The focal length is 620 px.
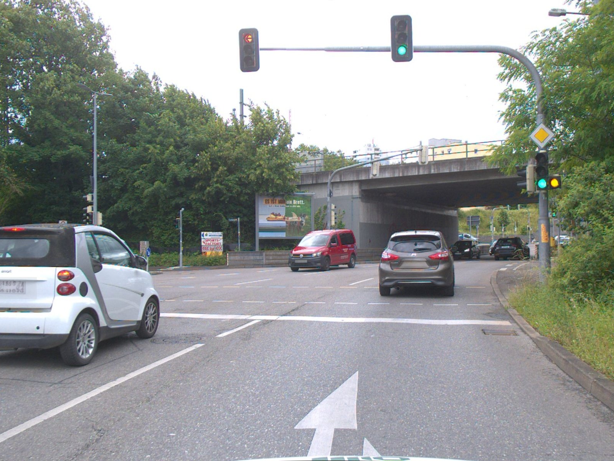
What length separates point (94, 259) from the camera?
7417mm

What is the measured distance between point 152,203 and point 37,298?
35.2 metres

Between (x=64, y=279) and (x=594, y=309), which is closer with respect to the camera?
(x=64, y=279)

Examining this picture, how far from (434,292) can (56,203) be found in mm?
38014

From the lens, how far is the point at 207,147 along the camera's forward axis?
3986cm

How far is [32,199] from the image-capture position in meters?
46.2

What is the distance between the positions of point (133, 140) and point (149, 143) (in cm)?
264

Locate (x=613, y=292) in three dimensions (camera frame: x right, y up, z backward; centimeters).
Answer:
(464, -90, -923)

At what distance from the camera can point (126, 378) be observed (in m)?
6.37

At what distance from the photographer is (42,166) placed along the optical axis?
150ft

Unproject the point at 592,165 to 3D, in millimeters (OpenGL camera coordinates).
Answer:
(6066, 1307, -12965)

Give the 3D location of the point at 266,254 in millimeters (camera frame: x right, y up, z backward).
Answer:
(-2402, -1372, -36752)

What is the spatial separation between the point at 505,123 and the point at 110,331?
11789mm

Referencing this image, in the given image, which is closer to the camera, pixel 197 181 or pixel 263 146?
pixel 263 146

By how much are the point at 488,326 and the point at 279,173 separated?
101 feet

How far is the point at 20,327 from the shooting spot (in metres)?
6.78

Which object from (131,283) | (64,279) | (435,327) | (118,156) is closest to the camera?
(64,279)

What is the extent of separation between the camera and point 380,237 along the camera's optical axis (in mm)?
47156

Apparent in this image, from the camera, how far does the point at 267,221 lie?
39837mm

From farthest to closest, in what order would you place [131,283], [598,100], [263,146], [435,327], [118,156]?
[118,156] > [263,146] > [598,100] > [435,327] > [131,283]

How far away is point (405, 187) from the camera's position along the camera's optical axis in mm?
43943

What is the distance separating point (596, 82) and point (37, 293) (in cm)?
1172

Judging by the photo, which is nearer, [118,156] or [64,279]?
[64,279]
